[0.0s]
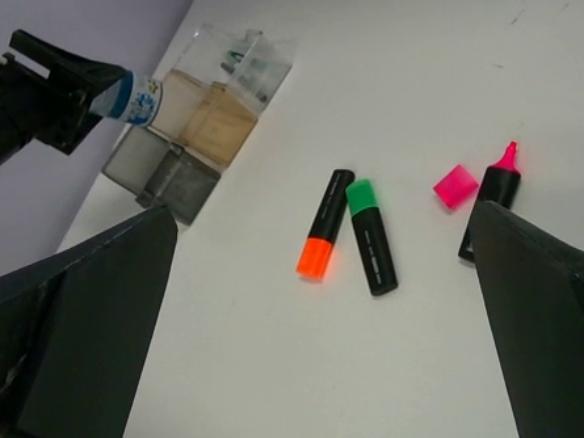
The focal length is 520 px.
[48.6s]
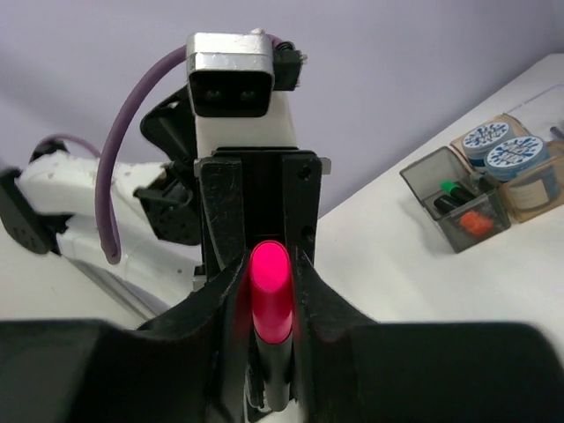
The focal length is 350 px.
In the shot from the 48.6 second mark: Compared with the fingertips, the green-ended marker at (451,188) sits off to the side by 9.9 inches right.
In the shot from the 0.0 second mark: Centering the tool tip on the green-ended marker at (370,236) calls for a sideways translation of 1.3 inches right.
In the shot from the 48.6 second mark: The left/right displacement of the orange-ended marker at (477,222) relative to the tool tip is 9.4 inches right.
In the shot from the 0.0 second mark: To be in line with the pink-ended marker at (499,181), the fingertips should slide 4.9 inches right.
